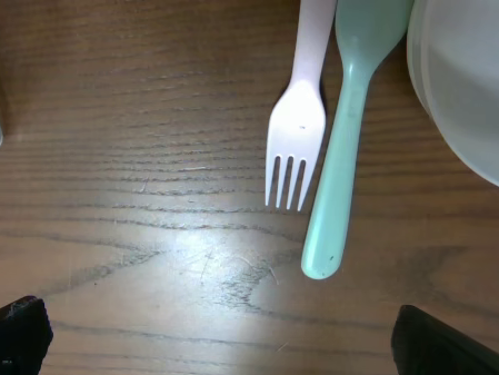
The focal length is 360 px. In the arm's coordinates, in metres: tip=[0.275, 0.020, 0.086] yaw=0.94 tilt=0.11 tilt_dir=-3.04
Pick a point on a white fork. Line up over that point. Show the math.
White fork: at (297, 122)
Where the gripper would land: (231, 201)
Offset right in the picture: about 0.029 m
Offset up in the picture: about 0.041 m
Picture right, in the arm's axes = (cos(yaw), sin(yaw)) = (cos(0.94), sin(0.94)) = (0.590, 0.808)
Picture up, in the arm's axes = (-sin(yaw), cos(yaw)) = (-0.808, 0.590)
Move = offset right * picture right + offset up * picture up = 0.029 * (0.590, 0.808) + 0.041 * (-0.808, 0.590) = (-0.016, 0.048) m
New position = tip + move = (0.275, 0.020) + (-0.016, 0.048) = (0.259, 0.068) m
Distance to move = sqrt((-0.016)^2 + 0.048^2) = 0.051 m
Lined up before moving (within 0.02 m)? 0.051 >= 0.02, so no
